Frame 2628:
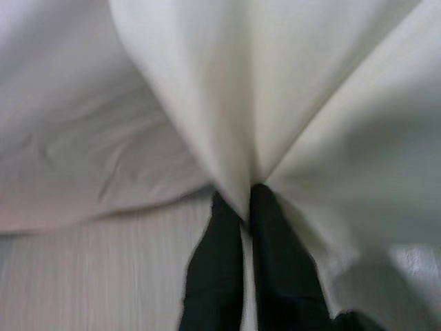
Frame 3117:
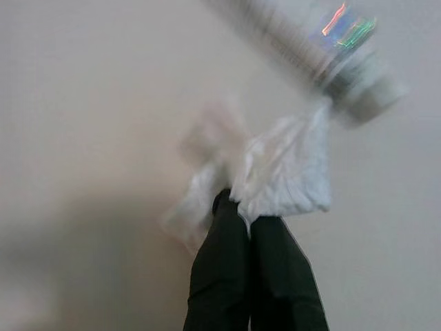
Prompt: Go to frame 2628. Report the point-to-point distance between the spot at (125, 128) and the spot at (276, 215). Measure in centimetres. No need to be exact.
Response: 17 cm

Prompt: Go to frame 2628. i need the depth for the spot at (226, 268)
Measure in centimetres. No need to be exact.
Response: 6 cm

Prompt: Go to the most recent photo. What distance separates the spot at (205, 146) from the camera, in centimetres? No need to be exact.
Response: 11 cm

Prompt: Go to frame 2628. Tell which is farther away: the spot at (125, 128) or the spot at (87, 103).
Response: the spot at (125, 128)

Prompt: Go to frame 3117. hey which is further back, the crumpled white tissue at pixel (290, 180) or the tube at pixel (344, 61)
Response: the tube

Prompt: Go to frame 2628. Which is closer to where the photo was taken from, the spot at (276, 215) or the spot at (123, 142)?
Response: the spot at (276, 215)

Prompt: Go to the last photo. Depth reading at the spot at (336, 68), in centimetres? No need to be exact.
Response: 13 cm

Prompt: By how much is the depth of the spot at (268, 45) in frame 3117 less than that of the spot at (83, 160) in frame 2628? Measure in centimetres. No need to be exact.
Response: 11 cm

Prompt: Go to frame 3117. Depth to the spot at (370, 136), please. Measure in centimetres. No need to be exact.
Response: 13 cm

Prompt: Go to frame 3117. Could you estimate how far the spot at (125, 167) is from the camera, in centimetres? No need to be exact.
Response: 12 cm

